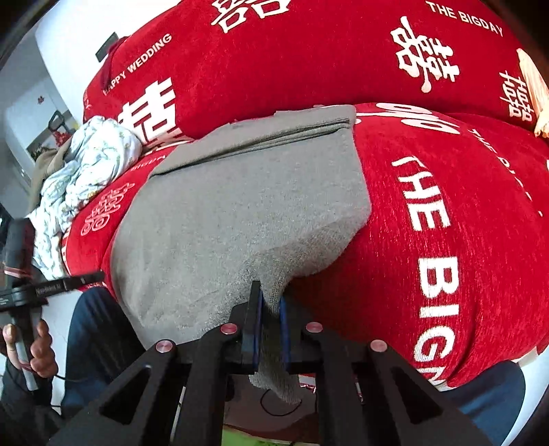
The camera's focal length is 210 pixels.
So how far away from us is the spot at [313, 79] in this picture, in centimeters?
39.5 cm
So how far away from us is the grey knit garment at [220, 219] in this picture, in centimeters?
23.7 cm
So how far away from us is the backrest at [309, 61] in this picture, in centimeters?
36.2 cm
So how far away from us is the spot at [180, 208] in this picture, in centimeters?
27.9 cm
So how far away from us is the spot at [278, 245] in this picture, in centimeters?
18.8 cm
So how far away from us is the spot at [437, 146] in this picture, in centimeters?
20.6 cm
